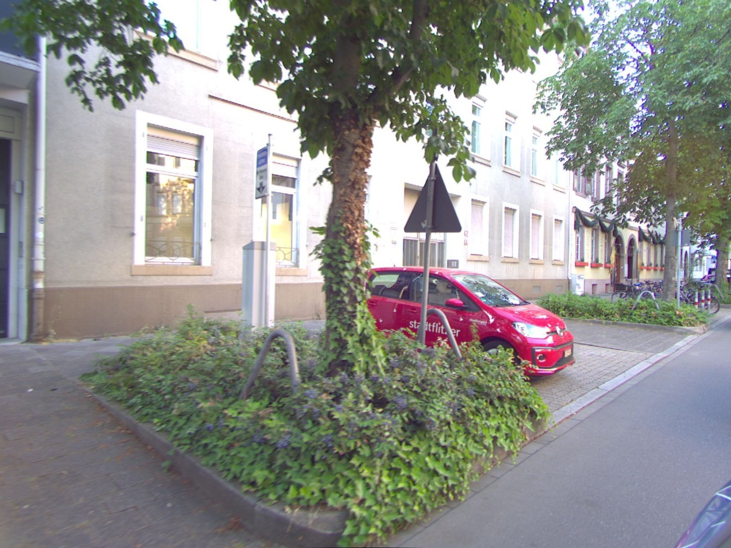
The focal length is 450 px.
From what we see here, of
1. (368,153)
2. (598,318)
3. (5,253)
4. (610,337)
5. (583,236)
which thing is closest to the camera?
(368,153)

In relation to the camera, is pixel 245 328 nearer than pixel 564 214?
Yes

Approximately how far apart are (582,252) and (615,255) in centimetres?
494

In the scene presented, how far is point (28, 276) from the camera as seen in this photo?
6892mm

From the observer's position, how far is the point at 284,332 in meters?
5.82

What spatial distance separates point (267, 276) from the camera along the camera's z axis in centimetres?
669

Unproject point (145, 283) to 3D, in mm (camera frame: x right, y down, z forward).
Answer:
(-3940, 158, 8136)

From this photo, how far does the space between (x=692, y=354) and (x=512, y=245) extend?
10.4 m

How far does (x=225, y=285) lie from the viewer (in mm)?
9202

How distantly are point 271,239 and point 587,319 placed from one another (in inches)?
397

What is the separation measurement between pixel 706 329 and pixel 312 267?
33.0 feet

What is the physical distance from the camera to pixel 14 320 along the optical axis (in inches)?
284

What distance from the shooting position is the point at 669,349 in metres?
8.88

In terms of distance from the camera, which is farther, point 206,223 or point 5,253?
point 206,223

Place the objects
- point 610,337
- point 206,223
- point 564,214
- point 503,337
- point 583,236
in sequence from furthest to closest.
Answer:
point 583,236 → point 564,214 → point 610,337 → point 206,223 → point 503,337

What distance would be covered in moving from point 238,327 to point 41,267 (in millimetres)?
3406

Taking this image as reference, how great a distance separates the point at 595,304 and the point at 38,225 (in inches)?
530

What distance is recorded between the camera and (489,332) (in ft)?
19.5

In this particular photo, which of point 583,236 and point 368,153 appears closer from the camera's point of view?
point 368,153

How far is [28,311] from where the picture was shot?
688 centimetres

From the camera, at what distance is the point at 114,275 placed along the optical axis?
7776mm

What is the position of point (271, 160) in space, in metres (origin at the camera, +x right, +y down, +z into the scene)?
(-1.40, -1.63, 6.70)

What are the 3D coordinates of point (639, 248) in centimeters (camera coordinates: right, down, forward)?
(1958, -174, 3235)
